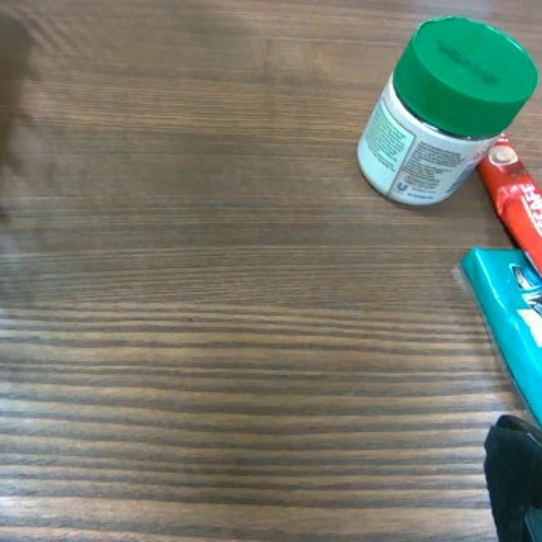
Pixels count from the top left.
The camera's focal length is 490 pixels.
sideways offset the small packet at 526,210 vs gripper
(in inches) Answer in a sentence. Centering the tool tip on the small packet at 526,210 calls for a sideways translation of 6.7 inches to the right.
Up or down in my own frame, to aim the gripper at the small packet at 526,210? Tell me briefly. Shift down.
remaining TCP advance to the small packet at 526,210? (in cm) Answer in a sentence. The approach depth from the fingertips to the small packet at 526,210 is about 20.4 centimeters.
